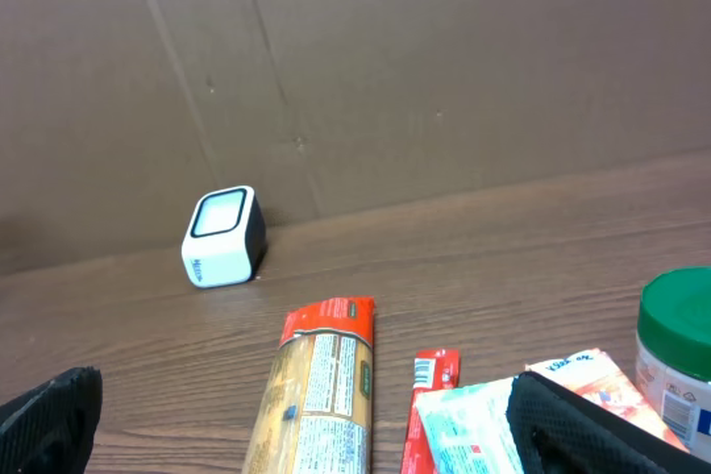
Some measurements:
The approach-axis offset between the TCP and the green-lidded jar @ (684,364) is 9 cm.
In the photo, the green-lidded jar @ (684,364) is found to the right of the gripper.
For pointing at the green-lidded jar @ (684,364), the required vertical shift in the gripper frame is down.
